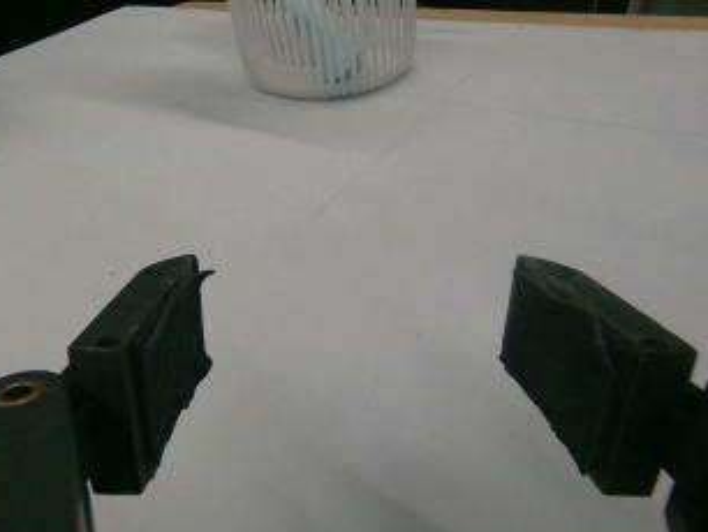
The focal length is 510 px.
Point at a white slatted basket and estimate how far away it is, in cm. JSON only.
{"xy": [327, 49], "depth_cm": 30.3}
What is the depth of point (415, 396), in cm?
15.6
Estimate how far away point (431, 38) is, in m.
0.395
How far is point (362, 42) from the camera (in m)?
0.306
